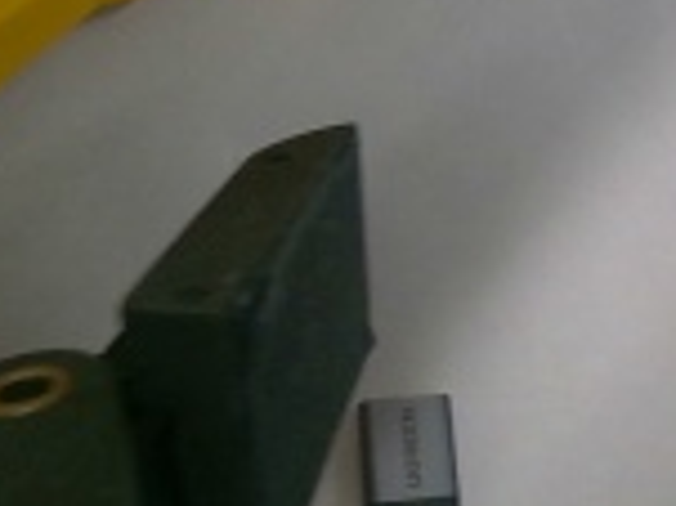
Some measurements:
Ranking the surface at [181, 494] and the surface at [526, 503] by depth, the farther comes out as the surface at [526, 503].
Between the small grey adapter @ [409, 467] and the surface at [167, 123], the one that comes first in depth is the small grey adapter @ [409, 467].
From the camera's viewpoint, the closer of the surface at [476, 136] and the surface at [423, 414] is the surface at [423, 414].
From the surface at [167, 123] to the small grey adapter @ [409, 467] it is 7.5 cm.
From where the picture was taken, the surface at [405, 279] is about 17.4 cm away.
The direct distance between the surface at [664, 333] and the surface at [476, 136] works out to 5.2 cm.
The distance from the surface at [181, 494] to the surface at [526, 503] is 9.6 cm.
